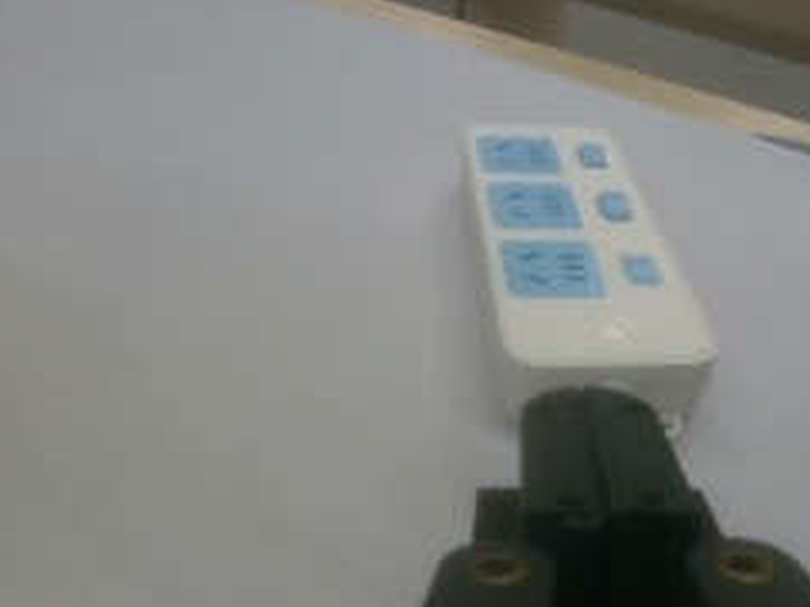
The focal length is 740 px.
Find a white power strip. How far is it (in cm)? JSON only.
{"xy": [588, 301], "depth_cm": 24.7}
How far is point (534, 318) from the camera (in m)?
0.237
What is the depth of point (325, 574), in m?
0.198
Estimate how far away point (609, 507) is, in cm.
8.3
